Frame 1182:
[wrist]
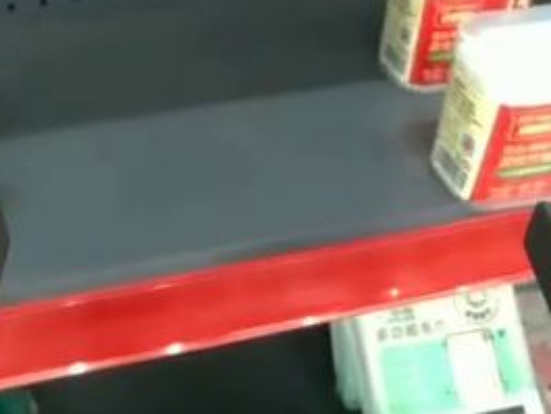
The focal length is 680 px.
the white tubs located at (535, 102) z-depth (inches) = 12.8
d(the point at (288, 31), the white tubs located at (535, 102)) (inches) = 9.3
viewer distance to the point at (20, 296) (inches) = 12.0
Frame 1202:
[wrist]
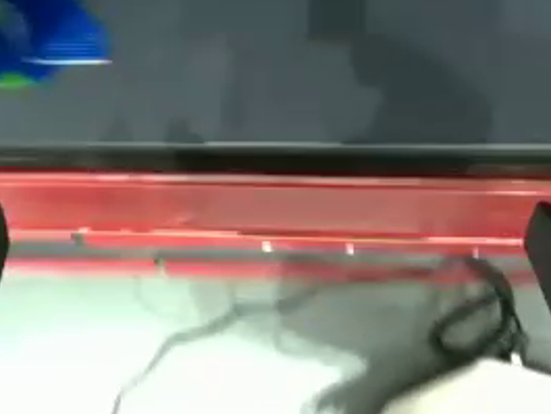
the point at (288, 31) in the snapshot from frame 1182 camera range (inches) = 20.5
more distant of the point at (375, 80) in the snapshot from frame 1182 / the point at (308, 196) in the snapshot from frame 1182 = point at (375, 80) in the snapshot from frame 1182
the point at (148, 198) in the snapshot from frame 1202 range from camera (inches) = 9.7
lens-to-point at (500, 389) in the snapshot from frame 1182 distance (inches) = 27.5
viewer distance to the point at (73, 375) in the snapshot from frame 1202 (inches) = 42.2
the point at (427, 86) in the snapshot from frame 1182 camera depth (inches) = 17.9
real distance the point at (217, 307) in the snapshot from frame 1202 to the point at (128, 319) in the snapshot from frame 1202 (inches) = 5.7
